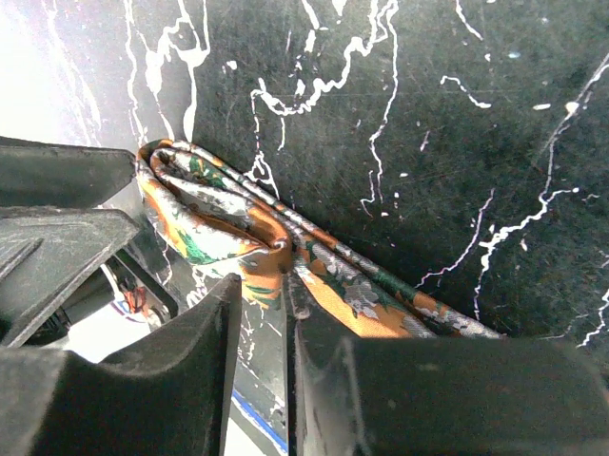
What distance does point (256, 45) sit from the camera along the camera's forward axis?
136 mm

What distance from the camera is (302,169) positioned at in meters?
0.151

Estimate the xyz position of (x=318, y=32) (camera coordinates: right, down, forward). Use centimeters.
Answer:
(0.4, -5.6, 11.8)

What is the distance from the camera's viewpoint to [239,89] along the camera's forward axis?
5.97 inches

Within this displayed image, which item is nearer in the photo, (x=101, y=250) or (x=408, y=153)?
(x=408, y=153)

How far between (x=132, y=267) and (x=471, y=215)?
12.16 inches

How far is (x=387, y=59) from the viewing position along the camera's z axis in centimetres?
10.9

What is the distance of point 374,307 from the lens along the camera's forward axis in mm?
139

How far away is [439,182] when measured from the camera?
0.381ft

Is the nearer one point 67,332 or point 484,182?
point 484,182

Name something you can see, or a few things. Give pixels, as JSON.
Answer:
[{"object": "tie", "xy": [204, 218]}]

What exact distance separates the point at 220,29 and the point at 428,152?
8.5cm

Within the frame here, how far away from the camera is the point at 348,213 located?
0.477 feet

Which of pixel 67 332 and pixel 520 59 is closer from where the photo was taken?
pixel 520 59

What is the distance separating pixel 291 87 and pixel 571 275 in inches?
3.76

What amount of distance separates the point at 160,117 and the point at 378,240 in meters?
0.126

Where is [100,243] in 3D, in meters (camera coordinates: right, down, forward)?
(-0.082, 0.006, 0.160)

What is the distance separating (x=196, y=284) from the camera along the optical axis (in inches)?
10.82
